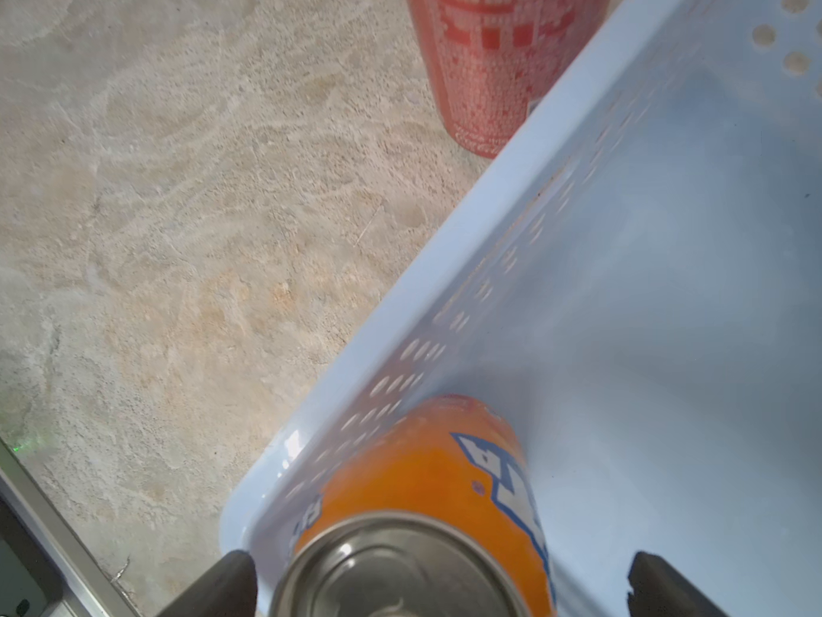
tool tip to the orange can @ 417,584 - 0.02 meters
